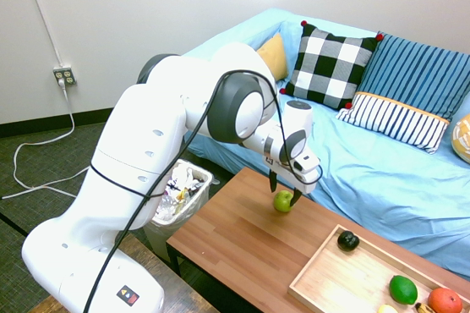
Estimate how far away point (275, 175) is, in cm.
109.4
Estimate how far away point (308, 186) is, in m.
0.970
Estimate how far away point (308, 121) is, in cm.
89.0
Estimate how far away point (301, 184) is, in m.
0.990
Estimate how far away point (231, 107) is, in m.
0.469
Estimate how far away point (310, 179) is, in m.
0.961
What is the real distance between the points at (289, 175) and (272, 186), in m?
0.120
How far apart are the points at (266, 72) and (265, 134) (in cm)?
29.1
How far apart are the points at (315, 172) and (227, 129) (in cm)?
55.4
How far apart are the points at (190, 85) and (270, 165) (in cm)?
62.5
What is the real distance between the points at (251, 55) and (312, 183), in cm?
50.9
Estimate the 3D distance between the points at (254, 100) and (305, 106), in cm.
44.7
